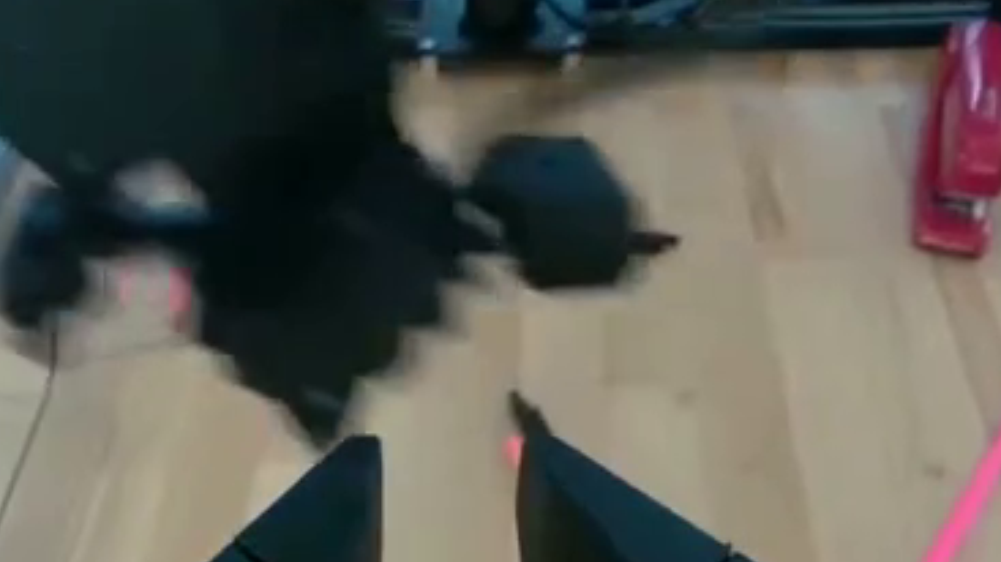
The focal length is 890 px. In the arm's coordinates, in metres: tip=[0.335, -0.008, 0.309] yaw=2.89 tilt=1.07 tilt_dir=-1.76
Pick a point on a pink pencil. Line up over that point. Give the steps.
Pink pencil: at (991, 478)
Spot straight below the gripper: below the picture
Error right in the picture: about 0.262 m
Error up in the picture: about 0.172 m
Picture right, in the arm's axes = (cos(yaw), sin(yaw)) = (cos(2.89), sin(2.89)) = (-0.969, 0.249)
Picture up, in the arm's axes = (-sin(yaw), cos(yaw)) = (-0.249, -0.969)
Move = error right * picture right + error up * picture up = 0.262 * (-0.969, 0.249) + 0.172 * (-0.249, -0.969) = (-0.297, -0.101) m
Goal = tip + move = (0.335, -0.008) + (-0.297, -0.101) = (0.038, -0.109) m
Distance to move = sqrt((-0.297)^2 + (-0.101)^2) = 0.314 m
Lined up already (within 0.02 m)? 0.314 >= 0.02, so no
